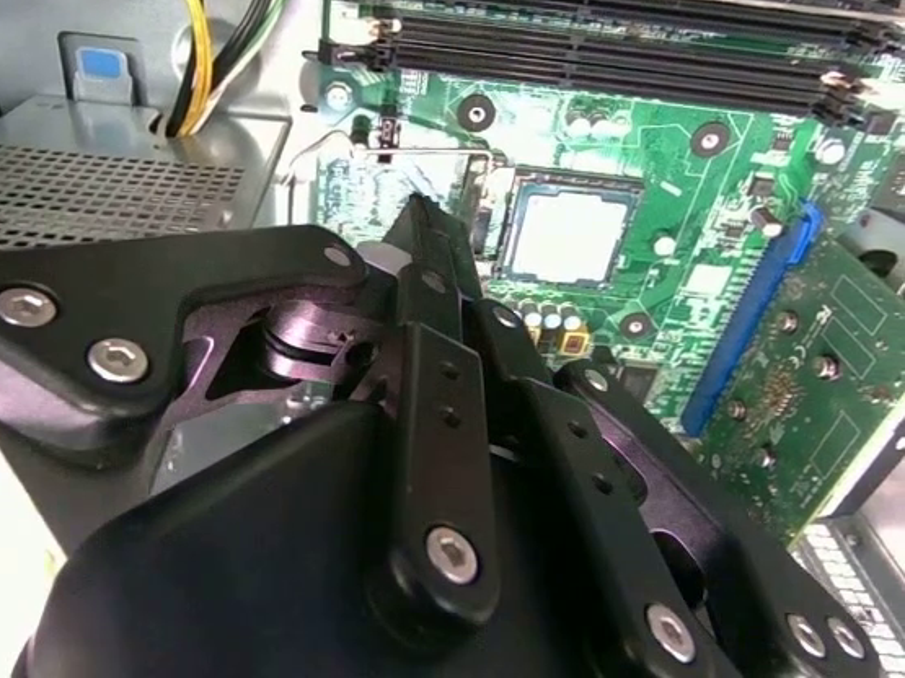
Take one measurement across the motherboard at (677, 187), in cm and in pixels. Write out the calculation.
Real size ≈ 18.6 cm
Edges: (317, 187), (879, 187)
Size in pixels = 879 - 317 = 562 px
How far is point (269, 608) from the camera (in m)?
0.059
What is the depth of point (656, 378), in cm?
26.2
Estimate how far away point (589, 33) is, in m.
0.185
